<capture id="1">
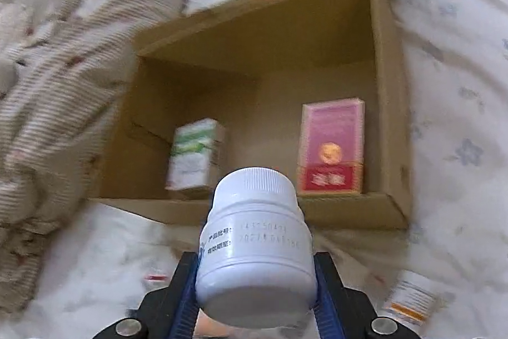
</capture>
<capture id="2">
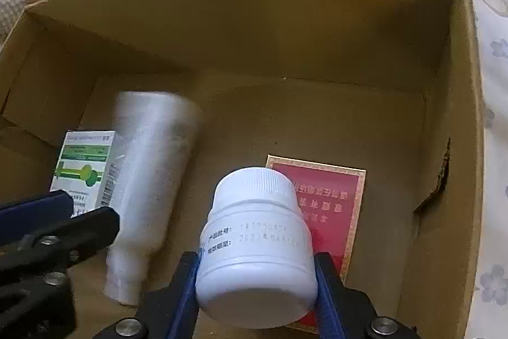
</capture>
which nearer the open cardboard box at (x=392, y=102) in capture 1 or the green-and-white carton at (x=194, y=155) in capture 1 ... open cardboard box
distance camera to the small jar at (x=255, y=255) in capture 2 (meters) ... 0.098
